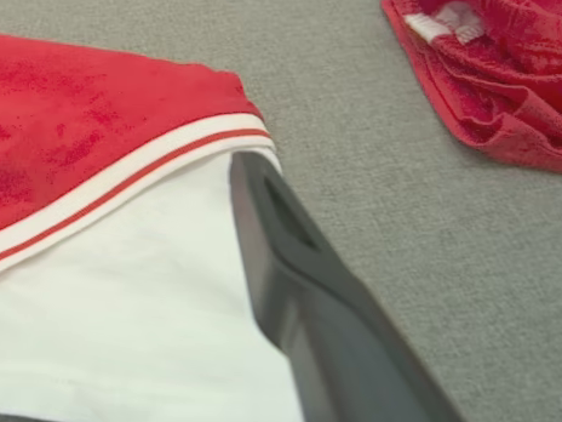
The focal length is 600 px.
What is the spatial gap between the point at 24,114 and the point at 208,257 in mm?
100

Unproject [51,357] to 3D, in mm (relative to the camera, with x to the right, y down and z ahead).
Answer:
(-80, 54, 209)

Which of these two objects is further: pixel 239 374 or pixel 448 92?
pixel 448 92

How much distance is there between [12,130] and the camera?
0.769 feet

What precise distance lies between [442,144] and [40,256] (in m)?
0.184

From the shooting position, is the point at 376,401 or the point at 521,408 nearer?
the point at 376,401

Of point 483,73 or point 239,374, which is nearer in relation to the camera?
point 239,374

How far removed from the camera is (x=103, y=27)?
1.124 feet

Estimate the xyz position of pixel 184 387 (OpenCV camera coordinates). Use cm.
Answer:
(-3.3, 6.1, 21.6)

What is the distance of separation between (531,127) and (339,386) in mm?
226

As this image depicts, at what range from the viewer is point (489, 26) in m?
0.311

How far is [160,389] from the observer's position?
0.702ft

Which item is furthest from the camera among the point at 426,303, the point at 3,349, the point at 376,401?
the point at 426,303

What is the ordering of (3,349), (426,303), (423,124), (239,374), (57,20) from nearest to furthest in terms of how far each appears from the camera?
(3,349), (239,374), (426,303), (423,124), (57,20)

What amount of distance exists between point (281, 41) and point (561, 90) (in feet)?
0.428

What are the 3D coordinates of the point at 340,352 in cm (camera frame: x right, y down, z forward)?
(0.6, 1.6, 7.7)

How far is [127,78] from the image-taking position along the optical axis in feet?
0.867

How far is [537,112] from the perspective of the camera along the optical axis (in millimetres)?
275

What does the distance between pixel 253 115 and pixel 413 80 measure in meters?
0.093

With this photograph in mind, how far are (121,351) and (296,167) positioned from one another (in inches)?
4.44

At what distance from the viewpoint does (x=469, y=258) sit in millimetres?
262

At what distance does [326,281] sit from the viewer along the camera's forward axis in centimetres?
8.5

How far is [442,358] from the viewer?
0.783ft
